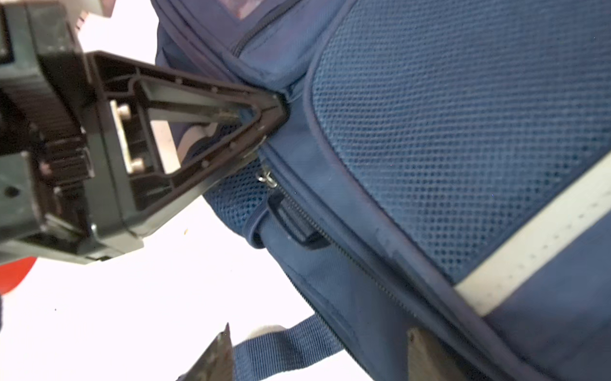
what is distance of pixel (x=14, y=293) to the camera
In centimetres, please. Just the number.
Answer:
34.7
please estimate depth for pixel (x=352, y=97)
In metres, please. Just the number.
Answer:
0.114
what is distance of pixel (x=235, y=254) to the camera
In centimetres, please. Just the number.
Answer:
24.5
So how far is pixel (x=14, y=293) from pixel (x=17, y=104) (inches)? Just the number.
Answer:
13.0
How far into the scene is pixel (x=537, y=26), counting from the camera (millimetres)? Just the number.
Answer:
88
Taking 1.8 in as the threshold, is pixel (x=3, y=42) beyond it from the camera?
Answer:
yes
